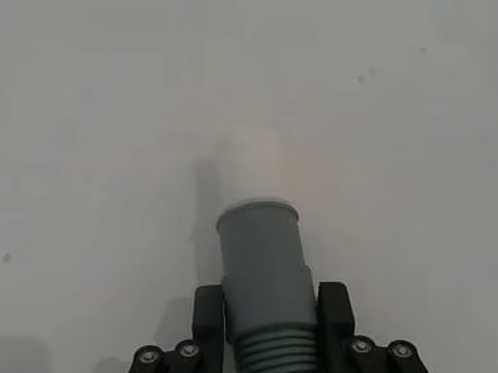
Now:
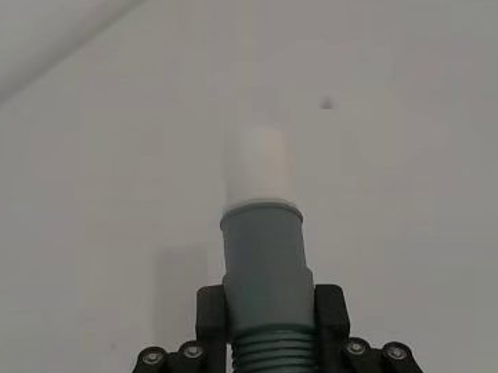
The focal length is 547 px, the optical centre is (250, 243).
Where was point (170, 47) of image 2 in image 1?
out of view
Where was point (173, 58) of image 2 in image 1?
out of view
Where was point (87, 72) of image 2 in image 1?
out of view
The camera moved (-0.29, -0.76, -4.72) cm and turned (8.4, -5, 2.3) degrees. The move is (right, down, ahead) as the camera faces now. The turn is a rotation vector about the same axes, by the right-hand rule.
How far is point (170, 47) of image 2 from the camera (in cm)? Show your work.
Match in image 1: out of view, so can't triangulate
Depth by eye ≈ 26.5 cm
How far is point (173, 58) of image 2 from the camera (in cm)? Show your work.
Match in image 1: out of view, so can't triangulate
Depth by eye ≈ 26.1 cm
